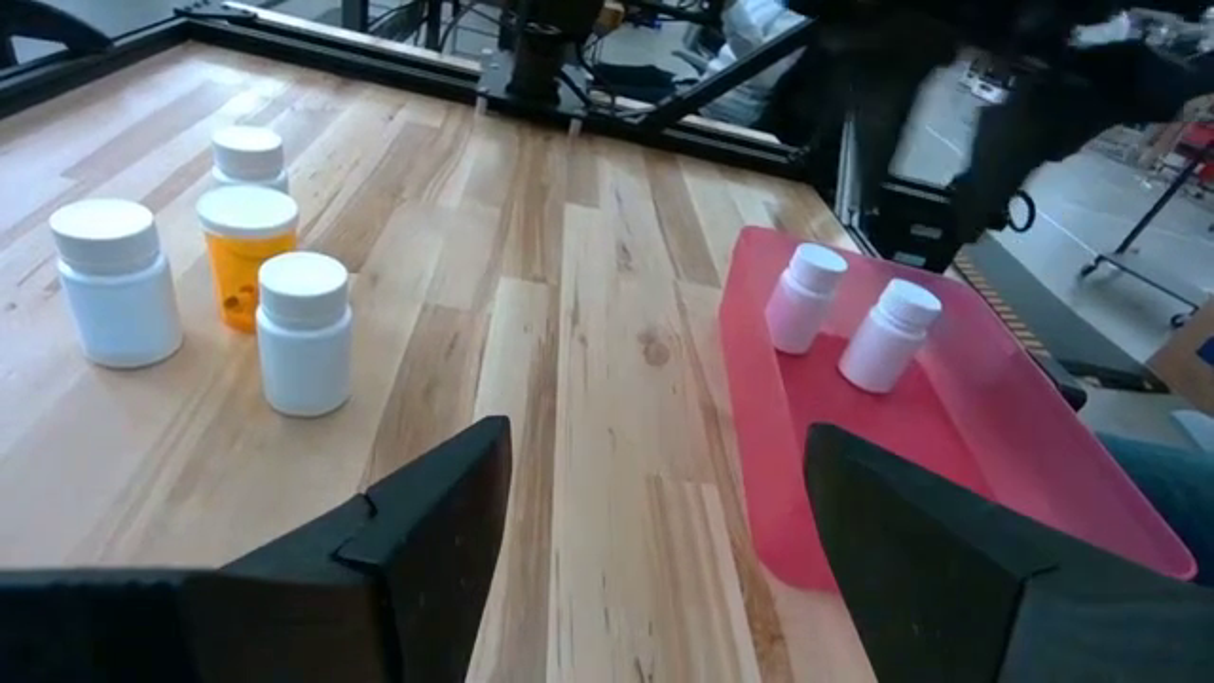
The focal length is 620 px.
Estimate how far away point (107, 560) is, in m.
0.222
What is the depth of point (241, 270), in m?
0.308
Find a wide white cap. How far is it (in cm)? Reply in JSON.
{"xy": [300, 276], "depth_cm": 26.8}
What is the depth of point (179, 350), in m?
0.310
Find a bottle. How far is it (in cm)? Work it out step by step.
Location: (116, 276)
Edge pixels: (93, 199), (141, 365)
Span in the image = √((141 − 93)² + (365 − 199)²) = 173 px
True span ≈ 7.8 cm
Depth = focal length × true span / span in the image = 620 × 7.8 / 173 = 28.0 cm
